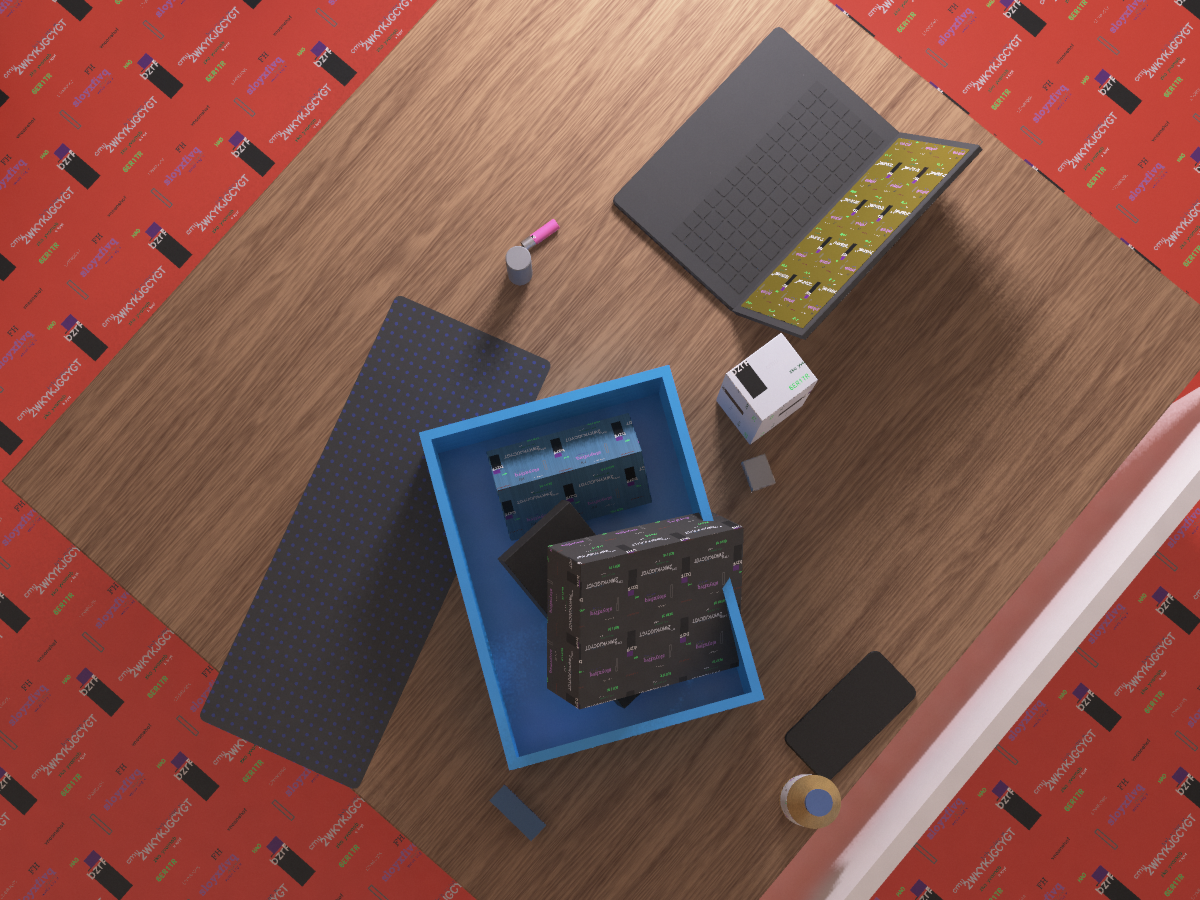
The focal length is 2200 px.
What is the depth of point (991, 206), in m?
2.700
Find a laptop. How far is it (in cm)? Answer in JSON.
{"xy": [786, 188], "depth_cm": 268.8}
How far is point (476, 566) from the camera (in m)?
2.631
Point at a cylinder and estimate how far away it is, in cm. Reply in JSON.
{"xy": [519, 265], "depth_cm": 260.2}
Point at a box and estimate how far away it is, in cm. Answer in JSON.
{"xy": [641, 608], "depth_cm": 245.2}
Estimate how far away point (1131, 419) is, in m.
2.664
